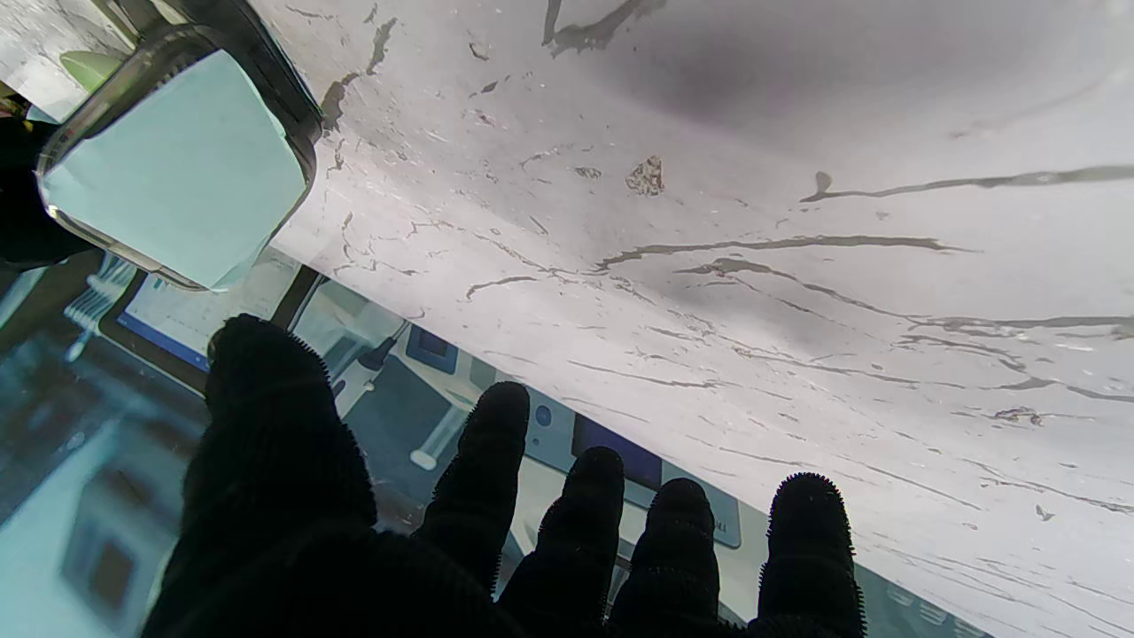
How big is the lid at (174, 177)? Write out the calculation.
Real size ≈ 6.5 cm
Edges: (105, 250), (259, 90)
Size in pixels = √((259 − 105)² + (250 − 90)²) = 222 px
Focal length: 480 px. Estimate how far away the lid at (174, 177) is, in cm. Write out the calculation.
Depth = focal length × real size / size in pixels = 480 × 6.5 / 222 = 14.1 cm
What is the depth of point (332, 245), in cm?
41.2
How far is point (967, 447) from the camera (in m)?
0.151
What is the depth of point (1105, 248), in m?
0.076
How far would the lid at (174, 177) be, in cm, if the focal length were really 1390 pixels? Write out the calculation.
Depth = focal length × real size / size in pixels = 1390 × 6.5 / 222 = 40.7 cm
